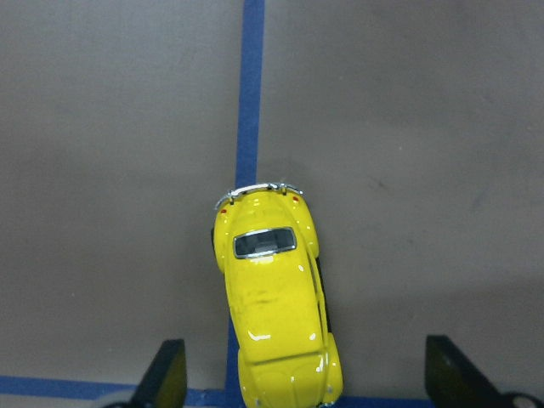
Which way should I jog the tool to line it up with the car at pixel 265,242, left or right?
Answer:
left
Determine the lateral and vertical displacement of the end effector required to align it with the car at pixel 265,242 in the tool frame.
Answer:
1.5 cm left, 4.0 cm up
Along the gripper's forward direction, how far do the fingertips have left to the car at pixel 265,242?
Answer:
about 1.1 cm
